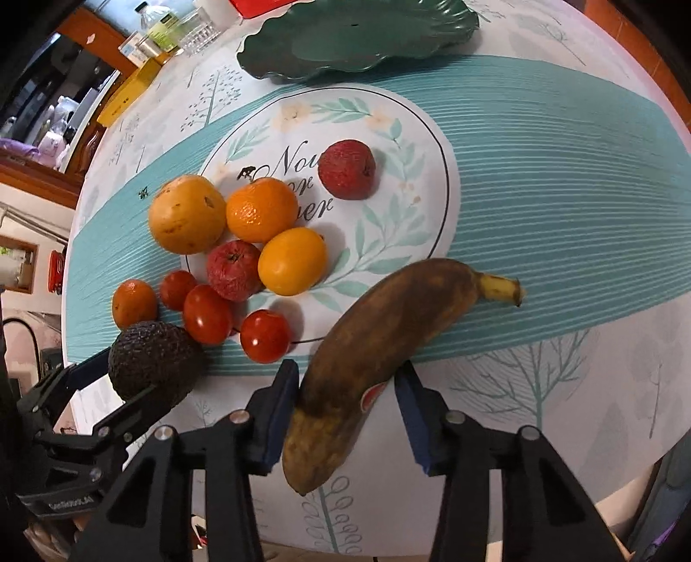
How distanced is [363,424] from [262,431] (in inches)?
2.70

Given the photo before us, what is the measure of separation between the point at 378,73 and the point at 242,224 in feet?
0.534

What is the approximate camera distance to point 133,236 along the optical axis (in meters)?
0.205

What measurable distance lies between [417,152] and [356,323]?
4.33 inches

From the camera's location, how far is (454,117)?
13.4 cm

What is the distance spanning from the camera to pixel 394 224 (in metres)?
0.137

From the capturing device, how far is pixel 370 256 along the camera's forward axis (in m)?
0.138

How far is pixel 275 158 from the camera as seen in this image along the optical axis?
163 millimetres

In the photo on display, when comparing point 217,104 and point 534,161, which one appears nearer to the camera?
point 534,161

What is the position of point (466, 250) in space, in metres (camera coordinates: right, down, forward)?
(0.062, -0.024, 0.126)

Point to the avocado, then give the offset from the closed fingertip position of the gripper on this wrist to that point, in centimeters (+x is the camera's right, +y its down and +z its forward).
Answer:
(153, 359), offset (-11.0, -0.1, -1.2)

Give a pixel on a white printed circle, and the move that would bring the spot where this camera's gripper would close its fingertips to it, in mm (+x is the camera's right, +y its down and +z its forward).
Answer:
[410, 143], offset (39, -131, 10)

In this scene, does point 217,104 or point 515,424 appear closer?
point 515,424

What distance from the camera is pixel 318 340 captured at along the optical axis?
14.0cm

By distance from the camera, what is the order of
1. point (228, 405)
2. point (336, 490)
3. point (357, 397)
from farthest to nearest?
1. point (228, 405)
2. point (336, 490)
3. point (357, 397)

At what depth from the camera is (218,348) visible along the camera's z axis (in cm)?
15.7

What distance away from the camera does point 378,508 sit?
119mm

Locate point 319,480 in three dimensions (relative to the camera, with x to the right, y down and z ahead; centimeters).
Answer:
(-1.4, 9.1, 10.9)

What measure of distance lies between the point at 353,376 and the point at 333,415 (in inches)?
0.76

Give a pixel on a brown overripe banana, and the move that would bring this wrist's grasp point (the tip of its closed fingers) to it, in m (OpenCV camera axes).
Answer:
(380,342), offset (0.012, -0.019, -0.029)
